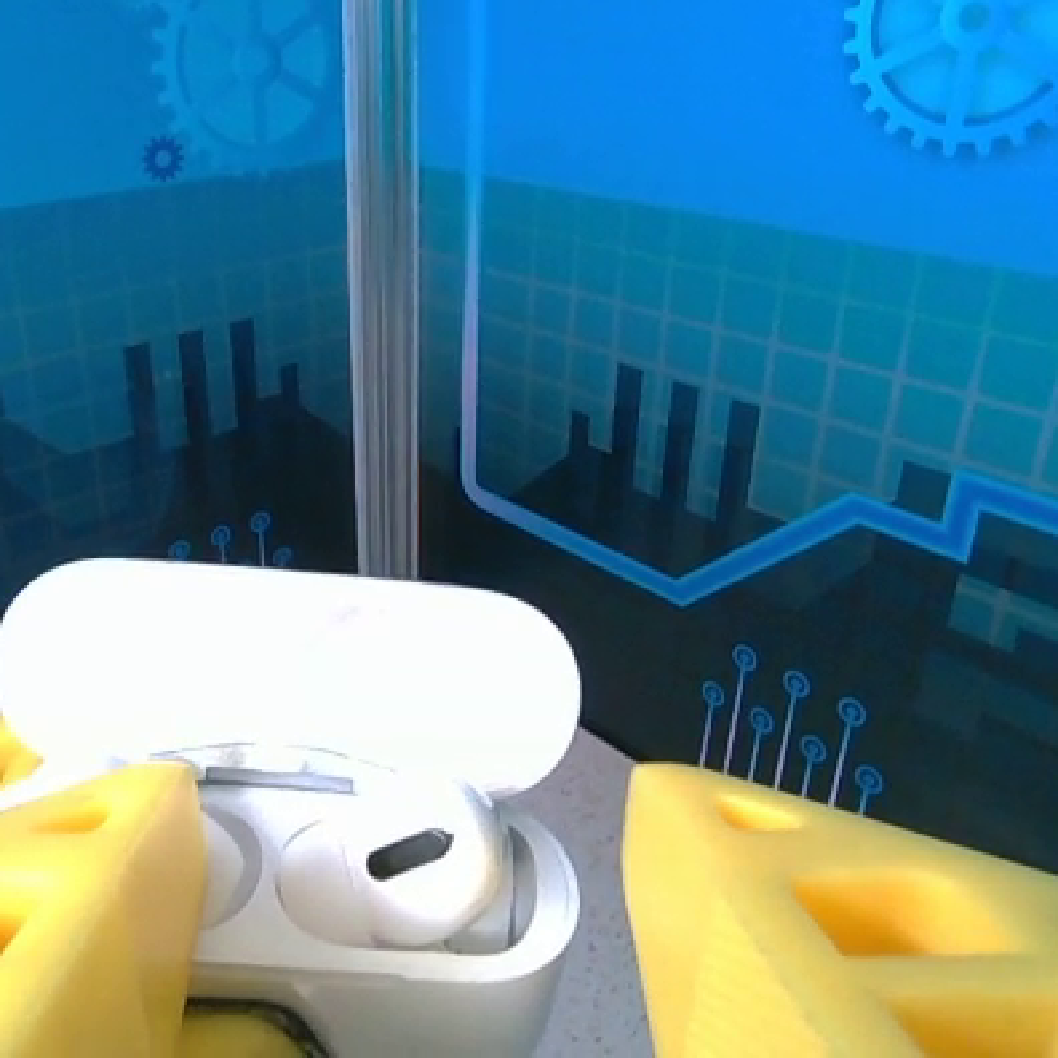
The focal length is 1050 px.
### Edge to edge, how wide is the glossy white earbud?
0.6 inches

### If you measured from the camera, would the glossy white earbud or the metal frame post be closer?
the glossy white earbud

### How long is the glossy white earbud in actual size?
0.8 inches

